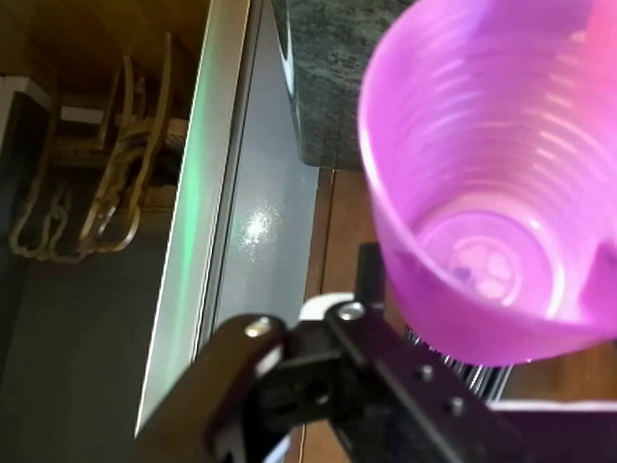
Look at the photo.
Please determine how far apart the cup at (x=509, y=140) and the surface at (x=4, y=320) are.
Roughly 302.3 centimetres.
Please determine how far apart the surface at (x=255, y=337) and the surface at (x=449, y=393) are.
Roughly 4.1 centimetres.
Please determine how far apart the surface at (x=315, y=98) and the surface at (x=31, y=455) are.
Roughly 271.8 centimetres.
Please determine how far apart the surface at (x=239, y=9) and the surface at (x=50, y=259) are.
Roughly 226.3 centimetres.
